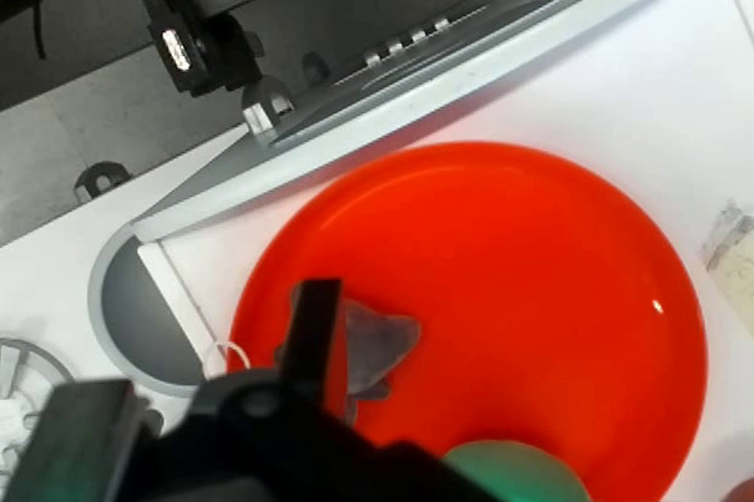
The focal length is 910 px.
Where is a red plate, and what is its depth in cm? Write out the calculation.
Location: (475, 237)
Opposite edges: (270, 246), (705, 364)
Apparent size = √((705 - 270)² + (364 - 246)²) = 451 px
Real size ≈ 17.3 cm
Distance from the camera = focal length · real size / apparent size = 910 · 17.3 / 451 = 34.9 cm
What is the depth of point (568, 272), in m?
0.353
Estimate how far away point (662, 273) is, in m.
0.346
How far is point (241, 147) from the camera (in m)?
0.470
